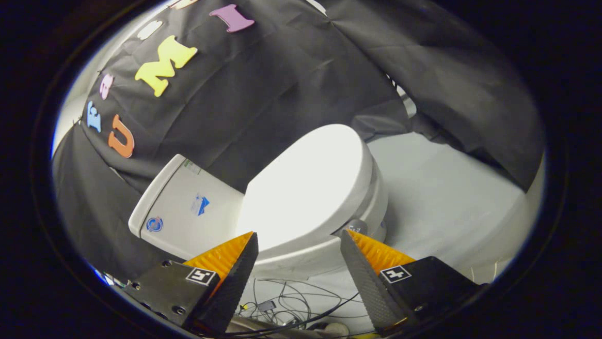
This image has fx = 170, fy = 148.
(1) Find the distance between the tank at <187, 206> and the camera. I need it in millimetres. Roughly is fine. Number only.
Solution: 417
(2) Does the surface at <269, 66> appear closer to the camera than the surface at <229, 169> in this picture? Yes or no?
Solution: Yes
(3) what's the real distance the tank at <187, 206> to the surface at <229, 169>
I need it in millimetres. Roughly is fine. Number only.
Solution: 737
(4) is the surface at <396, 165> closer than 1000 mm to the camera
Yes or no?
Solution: Yes
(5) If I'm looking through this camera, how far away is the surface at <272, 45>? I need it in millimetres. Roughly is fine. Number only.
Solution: 662
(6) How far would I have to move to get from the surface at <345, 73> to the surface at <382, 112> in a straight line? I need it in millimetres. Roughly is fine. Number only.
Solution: 352
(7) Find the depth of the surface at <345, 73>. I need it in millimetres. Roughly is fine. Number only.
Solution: 779
